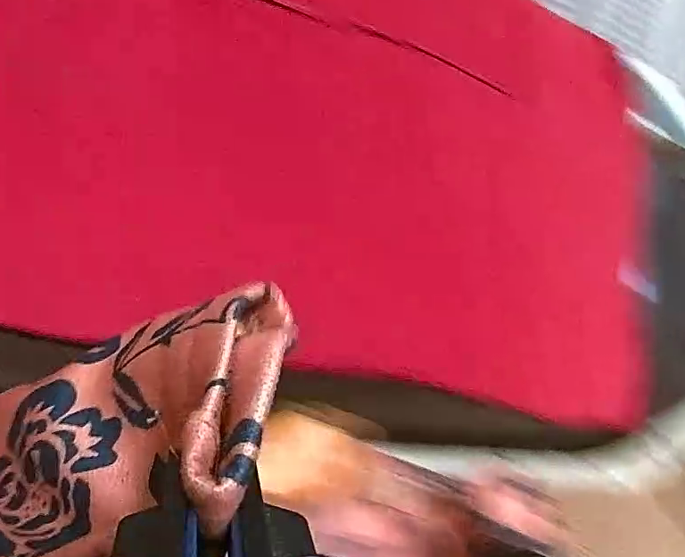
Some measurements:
Of the two, point (563, 386) and point (307, 237), which is closest to the camera? Return JSON. -> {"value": "point (307, 237)"}
Of the two, point (361, 145) and point (128, 245), which is closest to the camera? Return JSON. -> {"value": "point (128, 245)"}
Of the two, point (523, 147) and point (21, 153), which is closest to the camera? Return JSON. -> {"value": "point (21, 153)"}
Work out how far point (536, 85) is from the camera's viewpoint. Answer in centimetres. Return JSON. -> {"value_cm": 56.5}
From point (21, 153), how far is point (536, 85)? Answer in centimetres. Return JSON. -> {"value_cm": 51.7}
Q: distance between point (523, 147) and point (361, 145)? Answer in centimetres. Return JSON. -> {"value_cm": 19.8}
